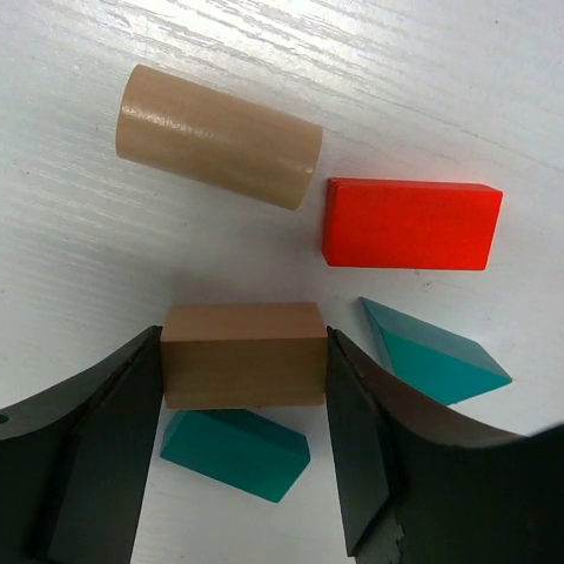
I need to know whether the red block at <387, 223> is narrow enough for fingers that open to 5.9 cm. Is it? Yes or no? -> Yes
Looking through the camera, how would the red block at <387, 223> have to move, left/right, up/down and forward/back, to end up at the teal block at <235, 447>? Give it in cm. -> 4.6 cm left, 7.5 cm down, 2.8 cm forward
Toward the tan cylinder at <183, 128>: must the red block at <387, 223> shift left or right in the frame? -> Left
